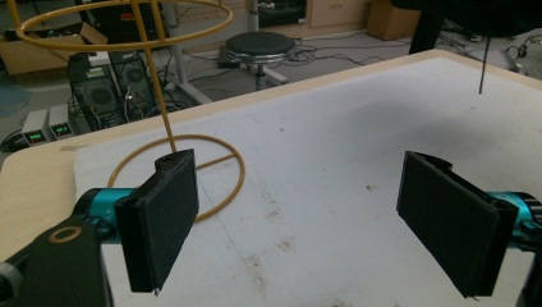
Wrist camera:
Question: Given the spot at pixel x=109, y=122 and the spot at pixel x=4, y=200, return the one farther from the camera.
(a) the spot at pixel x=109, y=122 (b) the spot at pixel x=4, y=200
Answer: a

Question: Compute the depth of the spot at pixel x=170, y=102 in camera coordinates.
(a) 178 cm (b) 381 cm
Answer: a

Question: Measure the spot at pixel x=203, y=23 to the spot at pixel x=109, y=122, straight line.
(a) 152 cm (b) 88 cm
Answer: b

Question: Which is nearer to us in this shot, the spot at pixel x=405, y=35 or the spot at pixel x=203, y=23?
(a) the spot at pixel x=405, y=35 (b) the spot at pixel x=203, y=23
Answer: b

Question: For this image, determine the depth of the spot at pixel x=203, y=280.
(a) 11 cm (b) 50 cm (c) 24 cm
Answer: c

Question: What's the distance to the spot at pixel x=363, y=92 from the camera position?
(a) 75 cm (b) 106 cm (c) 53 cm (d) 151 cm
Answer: c

